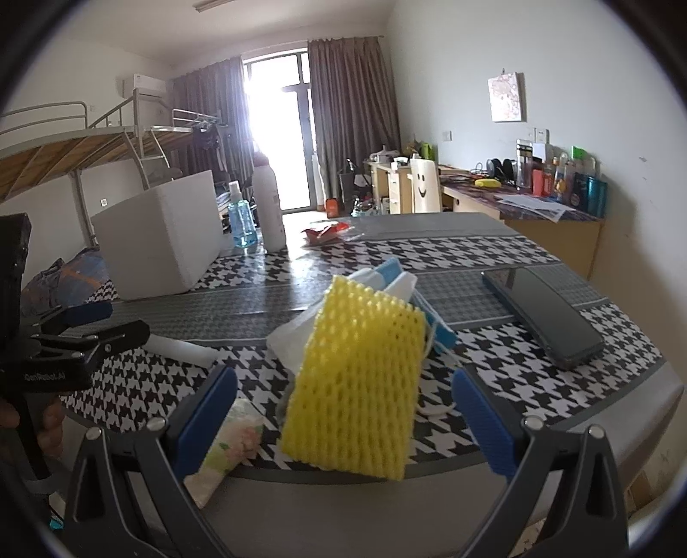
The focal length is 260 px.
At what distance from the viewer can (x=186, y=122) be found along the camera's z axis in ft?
6.57

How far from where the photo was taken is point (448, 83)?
1508 millimetres

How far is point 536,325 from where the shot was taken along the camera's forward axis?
19.2cm

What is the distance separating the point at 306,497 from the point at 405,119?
3655 millimetres

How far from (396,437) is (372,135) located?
12.787ft

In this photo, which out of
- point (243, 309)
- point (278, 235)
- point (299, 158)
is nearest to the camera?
point (243, 309)

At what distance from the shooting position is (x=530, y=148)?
30.97 inches

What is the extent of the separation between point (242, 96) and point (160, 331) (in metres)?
4.01

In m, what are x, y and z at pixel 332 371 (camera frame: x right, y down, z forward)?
(-0.006, 0.041, 0.132)

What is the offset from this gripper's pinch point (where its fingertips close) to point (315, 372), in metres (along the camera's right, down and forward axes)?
(-0.015, 0.004, 0.001)

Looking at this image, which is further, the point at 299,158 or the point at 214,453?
the point at 299,158

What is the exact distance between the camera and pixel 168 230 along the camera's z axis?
0.944 ft

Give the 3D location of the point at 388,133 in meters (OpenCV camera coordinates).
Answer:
(0.641, -2.258, 3.209)

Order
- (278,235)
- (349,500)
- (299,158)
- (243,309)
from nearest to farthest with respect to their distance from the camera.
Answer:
(349,500) < (243,309) < (278,235) < (299,158)

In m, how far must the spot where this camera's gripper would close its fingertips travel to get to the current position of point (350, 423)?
0.03

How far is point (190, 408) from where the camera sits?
0.238 feet

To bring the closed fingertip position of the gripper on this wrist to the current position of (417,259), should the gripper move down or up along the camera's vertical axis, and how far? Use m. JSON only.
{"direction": "up", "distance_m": 0.083}

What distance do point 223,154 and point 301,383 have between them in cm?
375.1

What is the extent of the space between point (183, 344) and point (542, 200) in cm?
111.4

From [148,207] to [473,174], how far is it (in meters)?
1.45

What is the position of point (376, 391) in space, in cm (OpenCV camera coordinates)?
(1.8, 5.2, 13.3)

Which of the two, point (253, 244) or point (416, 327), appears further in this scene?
point (253, 244)

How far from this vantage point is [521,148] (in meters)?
0.81

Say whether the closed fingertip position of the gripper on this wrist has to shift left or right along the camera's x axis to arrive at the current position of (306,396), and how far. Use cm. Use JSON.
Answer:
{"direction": "left", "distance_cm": 1.9}

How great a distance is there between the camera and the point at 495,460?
6.2cm

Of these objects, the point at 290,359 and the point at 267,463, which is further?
the point at 290,359

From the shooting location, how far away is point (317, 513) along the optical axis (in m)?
0.10
